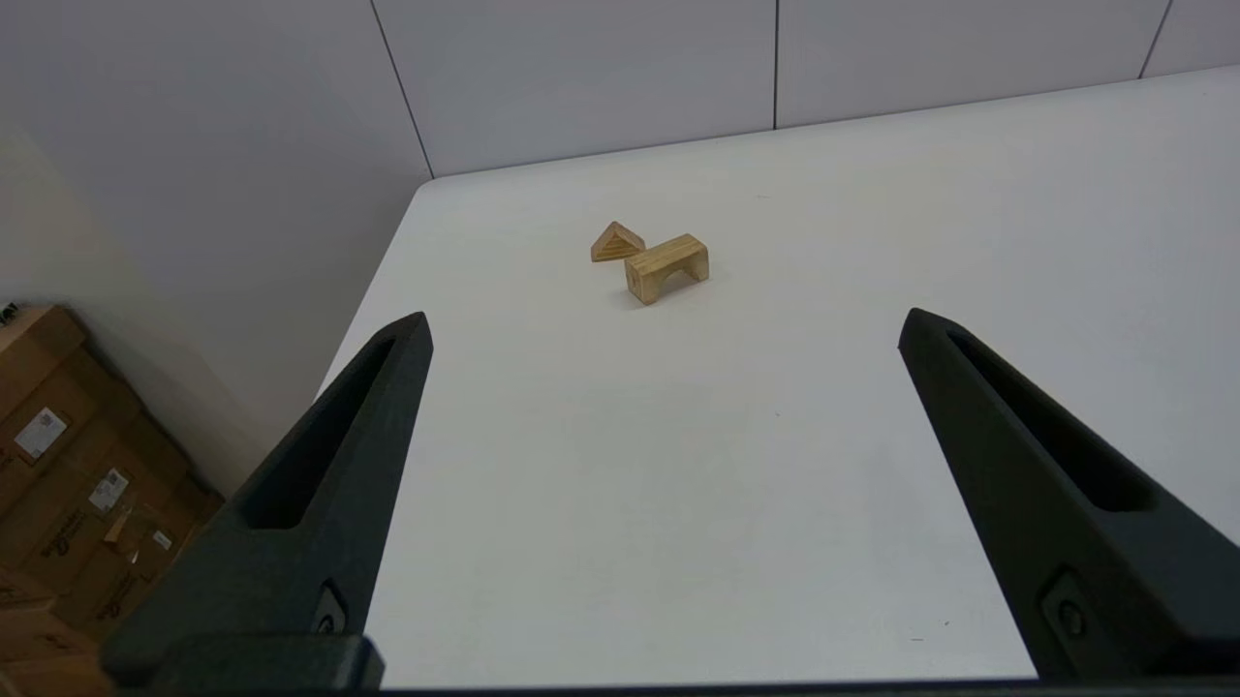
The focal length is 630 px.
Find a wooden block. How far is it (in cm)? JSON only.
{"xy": [678, 255], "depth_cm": 48.0}
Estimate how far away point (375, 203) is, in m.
0.75
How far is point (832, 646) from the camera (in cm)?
27.9
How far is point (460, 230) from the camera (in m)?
0.62
